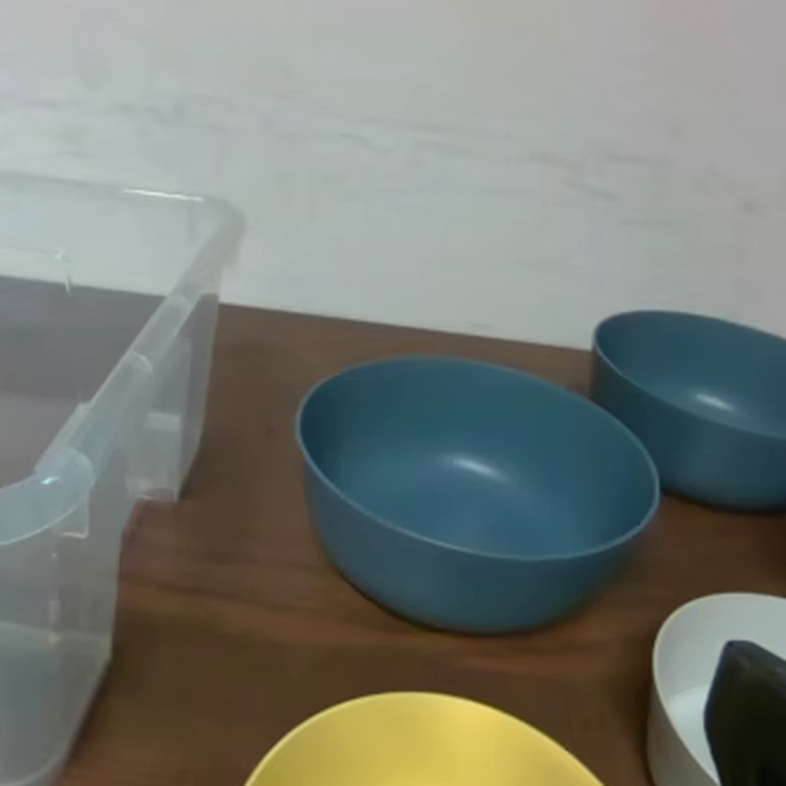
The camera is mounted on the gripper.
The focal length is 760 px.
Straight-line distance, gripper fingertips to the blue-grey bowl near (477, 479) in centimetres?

34.1 centimetres

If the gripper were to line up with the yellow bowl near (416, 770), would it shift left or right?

right

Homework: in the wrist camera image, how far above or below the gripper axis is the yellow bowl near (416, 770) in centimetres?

13.9 centimetres down

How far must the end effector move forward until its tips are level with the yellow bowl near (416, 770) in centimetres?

10.9 centimetres

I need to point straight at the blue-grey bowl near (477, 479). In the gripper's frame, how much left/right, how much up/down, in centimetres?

7.8 centimetres right, then 13.7 centimetres down

